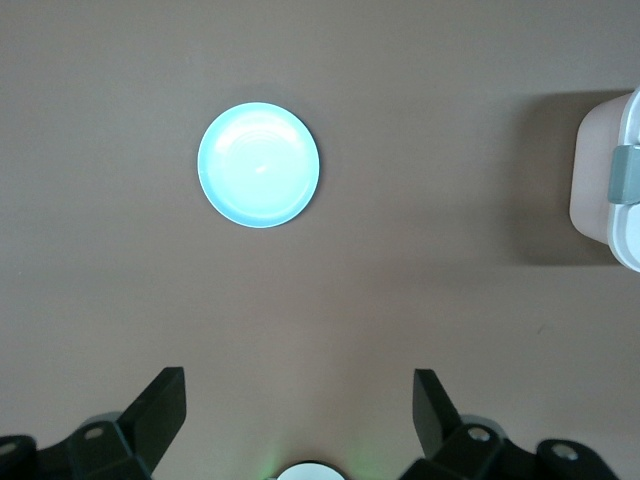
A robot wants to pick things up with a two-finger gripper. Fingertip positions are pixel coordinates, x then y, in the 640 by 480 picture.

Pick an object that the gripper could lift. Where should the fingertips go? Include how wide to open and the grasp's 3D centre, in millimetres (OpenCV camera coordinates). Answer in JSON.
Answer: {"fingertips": [[253, 97], [255, 128]], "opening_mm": 45, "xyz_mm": [-103, -197, 580]}

